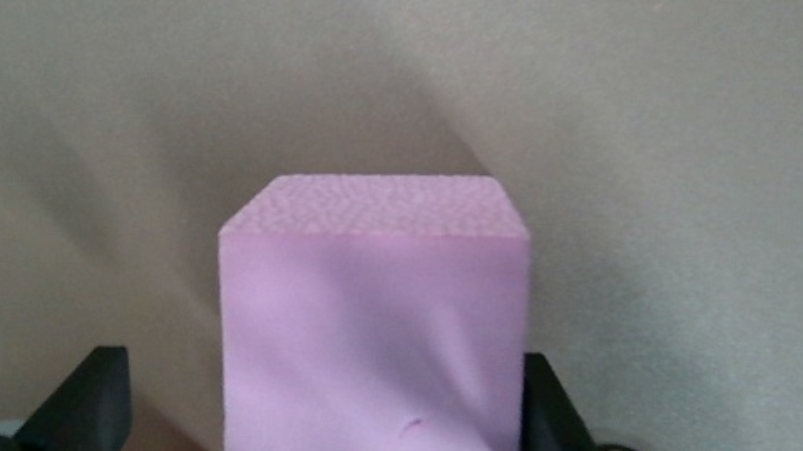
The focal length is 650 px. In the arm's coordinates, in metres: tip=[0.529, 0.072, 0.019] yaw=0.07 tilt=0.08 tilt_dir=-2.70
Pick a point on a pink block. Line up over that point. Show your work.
Pink block: pixel (377, 288)
Going straight down, the gripper lands at: (320, 385)
Error right in the picture ≈ 0.017 m
Error up in the picture ≈ 0.038 m
Picture right, in the arm's axes = (cos(yaw), sin(yaw)) = (cos(0.07), sin(0.07)) = (0.998, 0.070)
Picture up, in the arm's axes = (-sin(yaw), cos(yaw)) = (-0.070, 0.998)
Move = error right × picture right + error up × picture up = 0.017 × (0.998, 0.070) + 0.038 × (-0.070, 0.998) = (0.014, 0.039) m
Target = tip + move = (0.529, 0.072) + (0.014, 0.039) = (0.543, 0.111) m
Distance to move = √(0.014² + 0.039²) = 0.041 m
Lined up already (within 0.02 m)? 0.041 ≥ 0.02, so no
